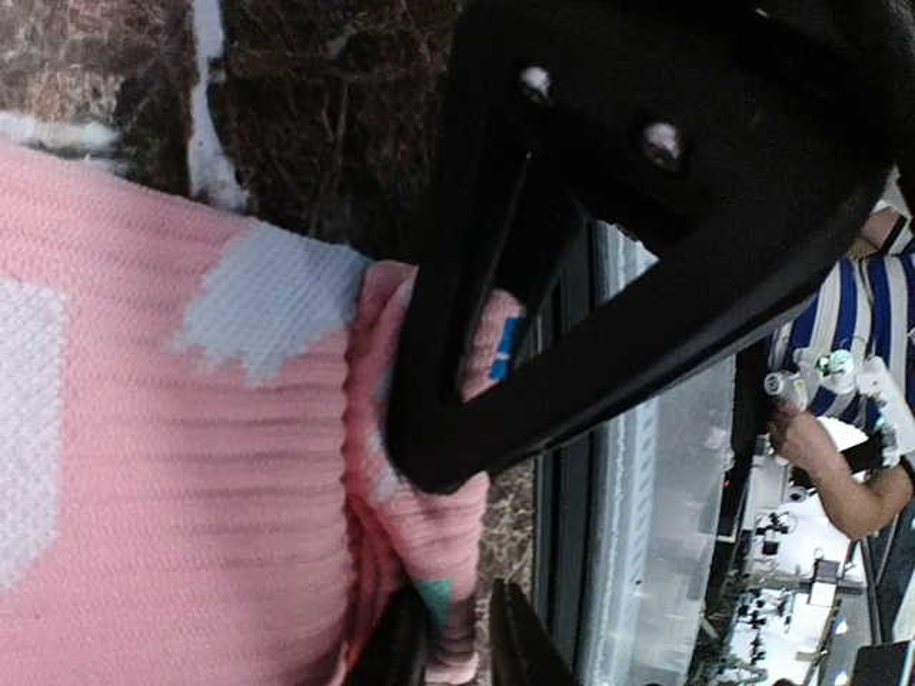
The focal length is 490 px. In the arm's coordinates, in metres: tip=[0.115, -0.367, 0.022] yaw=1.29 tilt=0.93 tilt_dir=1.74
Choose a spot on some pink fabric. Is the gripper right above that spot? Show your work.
Pink fabric: pixel (215, 528)
Spot straight below the gripper: (445, 599)
Gap right in the image ≈ -0.046 m
Gap up in the image ≈ 0.033 m
Image right, in the arm's axes = (cos(yaw), sin(yaw)) = (cos(1.29), sin(1.29)) = (0.277, 0.961)
Image up, in the arm's axes = (-sin(yaw), cos(yaw)) = (-0.961, 0.277)
Move = gap right × image right + gap up × image up = -0.046 × (0.277, 0.961) + 0.033 × (-0.961, 0.277) = (-0.044, -0.035) m
Goal = tip + move = (0.115, -0.367) + (-0.044, -0.035) = (0.071, -0.402) m
Distance to move = √((-0.044)² + (-0.035)²) = 0.056 m
Lined up (within 0.02 m)? 0.056 ≥ 0.02, so no
